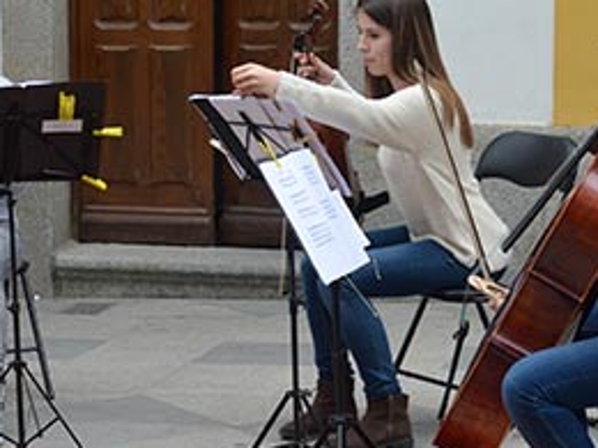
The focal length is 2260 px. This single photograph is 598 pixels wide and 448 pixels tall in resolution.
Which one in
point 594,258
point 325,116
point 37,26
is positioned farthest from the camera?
point 37,26

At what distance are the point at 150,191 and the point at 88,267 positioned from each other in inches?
20.4

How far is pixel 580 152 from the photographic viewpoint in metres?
5.61

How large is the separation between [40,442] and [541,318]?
230 centimetres

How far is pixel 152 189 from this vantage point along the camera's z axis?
1081 cm

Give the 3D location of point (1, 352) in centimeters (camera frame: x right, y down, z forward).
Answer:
(-102, 44, 771)

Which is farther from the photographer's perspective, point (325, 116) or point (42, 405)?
point (42, 405)

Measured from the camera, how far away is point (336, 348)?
6378 millimetres

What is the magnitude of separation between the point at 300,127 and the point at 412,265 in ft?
3.51

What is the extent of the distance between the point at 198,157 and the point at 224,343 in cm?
161

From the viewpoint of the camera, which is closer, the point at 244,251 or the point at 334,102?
the point at 334,102

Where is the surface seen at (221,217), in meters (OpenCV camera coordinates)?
(-0.37, -0.03, 10.81)

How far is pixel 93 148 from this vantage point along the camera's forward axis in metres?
7.42

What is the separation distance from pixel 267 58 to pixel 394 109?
11.7 ft

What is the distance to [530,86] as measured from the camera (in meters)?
9.86

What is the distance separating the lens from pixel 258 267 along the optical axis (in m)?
10.4

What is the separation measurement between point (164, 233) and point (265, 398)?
274 centimetres

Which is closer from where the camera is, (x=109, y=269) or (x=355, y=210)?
(x=355, y=210)

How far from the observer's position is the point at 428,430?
7.62 m

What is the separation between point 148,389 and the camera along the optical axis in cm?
840

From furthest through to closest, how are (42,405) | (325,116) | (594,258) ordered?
(42,405)
(325,116)
(594,258)

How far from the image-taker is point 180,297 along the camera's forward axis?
10.5 m

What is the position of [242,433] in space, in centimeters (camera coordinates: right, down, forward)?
(-19, 70, 761)
